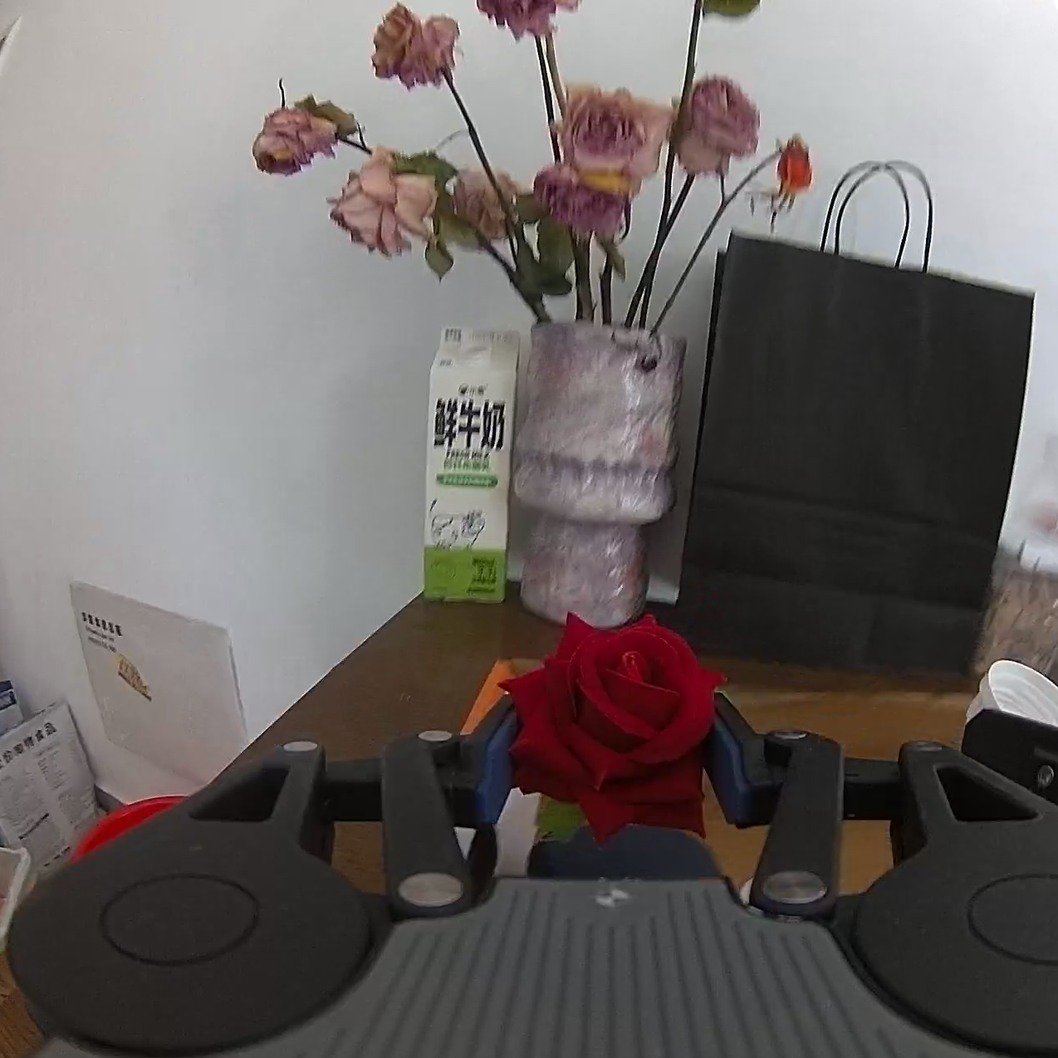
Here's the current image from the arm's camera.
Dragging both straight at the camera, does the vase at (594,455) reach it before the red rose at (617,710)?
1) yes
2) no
2)

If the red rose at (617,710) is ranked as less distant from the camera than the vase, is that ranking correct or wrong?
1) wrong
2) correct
2)

